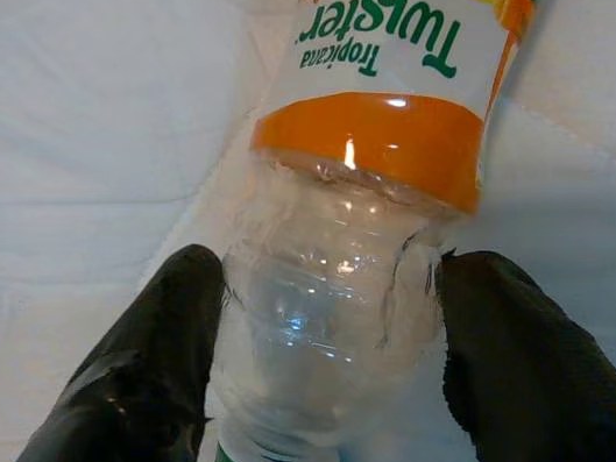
At which pixel can you see the bottle, and how far away, in inches? [368, 214], 3.7 inches
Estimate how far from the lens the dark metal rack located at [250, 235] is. not in this picture
What's the depth of the surface at [131, 250] in this frame? around 5.2 inches
